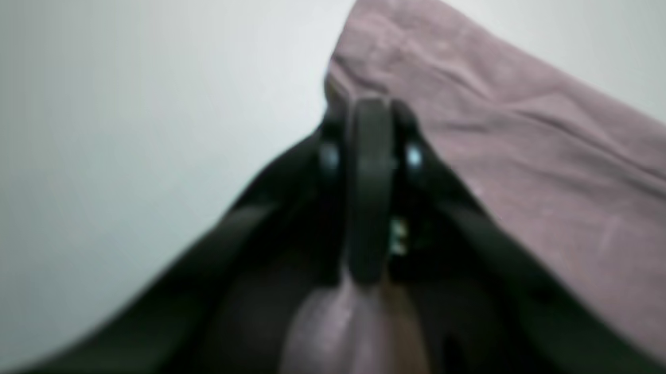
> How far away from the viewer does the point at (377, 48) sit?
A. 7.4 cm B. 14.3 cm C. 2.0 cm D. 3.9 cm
B. 14.3 cm
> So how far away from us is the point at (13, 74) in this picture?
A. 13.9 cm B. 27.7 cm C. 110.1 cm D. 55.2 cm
A. 13.9 cm
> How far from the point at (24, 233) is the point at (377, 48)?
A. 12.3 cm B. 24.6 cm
A. 12.3 cm
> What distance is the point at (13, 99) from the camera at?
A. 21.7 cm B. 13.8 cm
B. 13.8 cm
